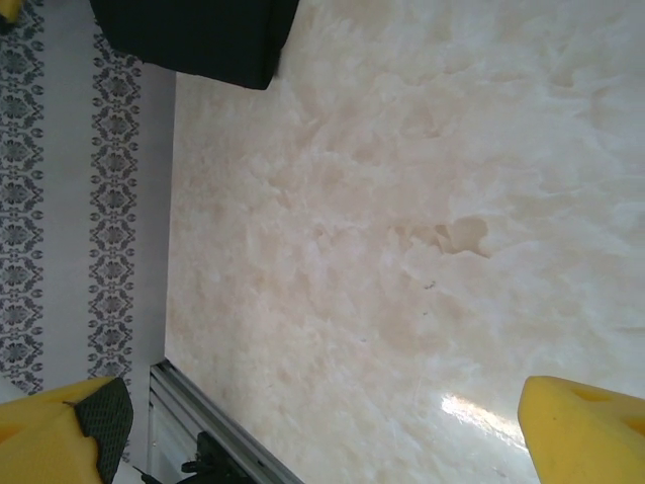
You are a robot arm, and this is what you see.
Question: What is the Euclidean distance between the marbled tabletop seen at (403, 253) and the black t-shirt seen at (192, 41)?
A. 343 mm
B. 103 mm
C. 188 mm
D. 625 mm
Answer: A

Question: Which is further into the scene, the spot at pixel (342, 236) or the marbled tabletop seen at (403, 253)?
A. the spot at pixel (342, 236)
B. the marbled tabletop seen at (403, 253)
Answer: A

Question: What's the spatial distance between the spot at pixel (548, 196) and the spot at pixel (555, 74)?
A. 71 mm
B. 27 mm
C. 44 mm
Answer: A

